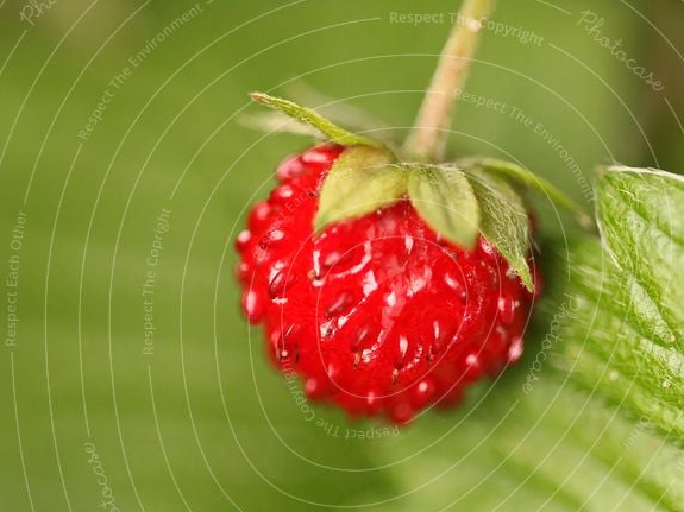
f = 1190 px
Input: What's the depth of the strawberry calyx in this frame? [inches] Round it. Digits only.
Output: 2
Input: Depth to the red strawberry @ [376, 299], please. [inches] Round it. Digits only.
Output: 2
Input: How much is the distance from pixel [26, 37] to the green leaf @ [313, 120]? [inches] Round it. Digits only.
Output: 1
Input: is pixel [527, 120] closer than 2 inches to the camera
Return a boolean.
Output: false
Input: Distance of the red strawberry @ [376, 299] relative to pixel [362, 44]? [inches] Round it. Digits only.
Output: 1
Input: How far does the green leaf @ [313, 120] lie from the point of view of this shot? [inches] Round it. Digits only.
Output: 2
